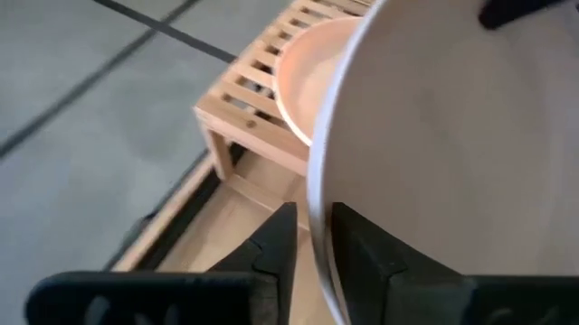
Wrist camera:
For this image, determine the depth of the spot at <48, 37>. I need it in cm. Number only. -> 173.8
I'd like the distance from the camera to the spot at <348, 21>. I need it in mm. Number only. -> 304
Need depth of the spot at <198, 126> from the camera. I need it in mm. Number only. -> 1463
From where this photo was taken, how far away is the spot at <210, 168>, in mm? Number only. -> 406
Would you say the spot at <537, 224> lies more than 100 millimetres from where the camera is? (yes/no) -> Yes
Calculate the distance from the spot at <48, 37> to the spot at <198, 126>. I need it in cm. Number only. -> 118.0
